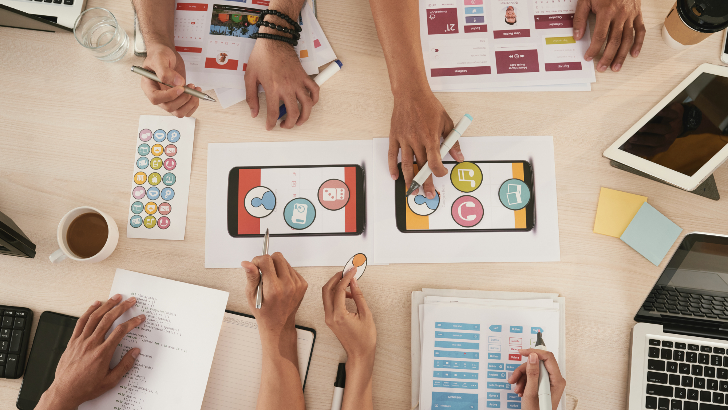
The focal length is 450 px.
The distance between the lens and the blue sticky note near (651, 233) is 67.9 centimeters.
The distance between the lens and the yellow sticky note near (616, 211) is 68.9 centimeters.
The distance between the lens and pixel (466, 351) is 65.9 centimeters.
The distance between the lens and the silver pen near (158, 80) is 67.1 centimeters.
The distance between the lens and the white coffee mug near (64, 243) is 67.5 centimeters.
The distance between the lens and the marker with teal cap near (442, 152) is 68.5 centimeters.
